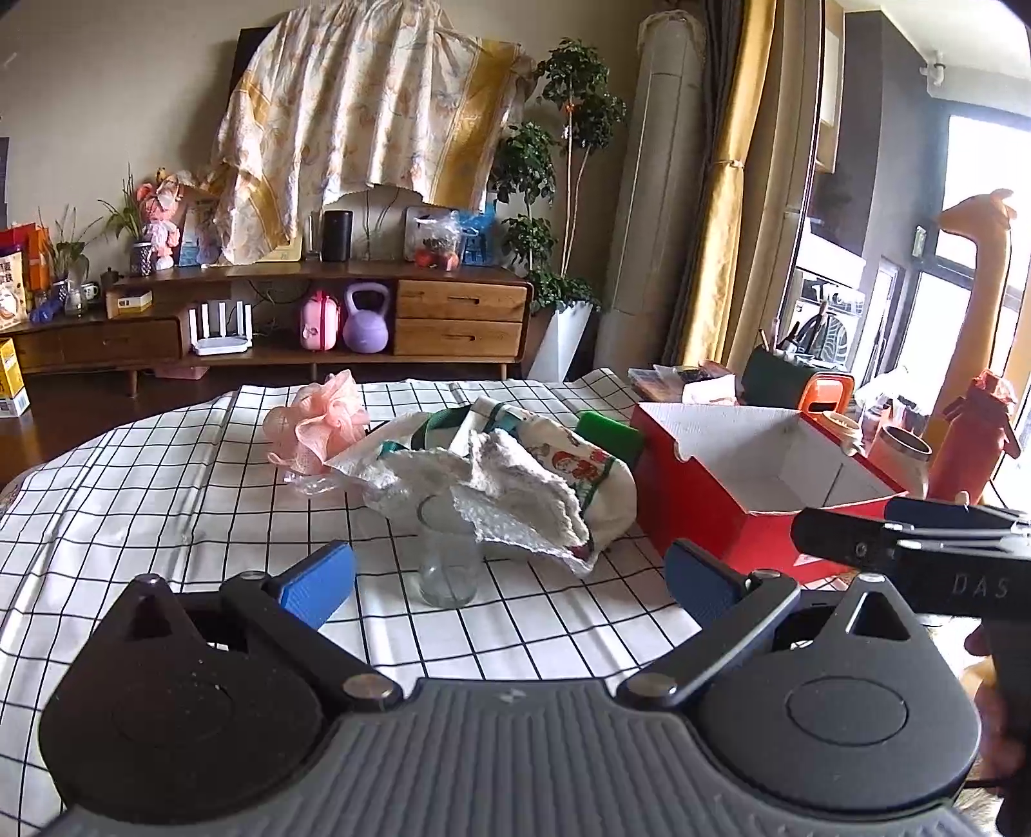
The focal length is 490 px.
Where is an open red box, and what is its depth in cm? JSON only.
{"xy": [740, 477], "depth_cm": 59.4}
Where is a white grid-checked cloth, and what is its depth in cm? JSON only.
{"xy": [160, 503], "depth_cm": 38.9}
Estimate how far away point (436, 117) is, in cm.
159.9
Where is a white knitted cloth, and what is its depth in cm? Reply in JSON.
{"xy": [515, 477], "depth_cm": 32.5}
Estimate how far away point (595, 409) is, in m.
0.738
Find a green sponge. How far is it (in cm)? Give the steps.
Location: (608, 431)
Edge pixels: (579, 412), (641, 454)
Apparent size = √((641 - 579)² + (454 - 412)²) = 75 px
Physical size ≈ 7.6 cm
Depth = focal length · physical size / apparent size = 490 · 7.6 / 75 = 49.7 cm
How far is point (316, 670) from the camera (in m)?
0.063
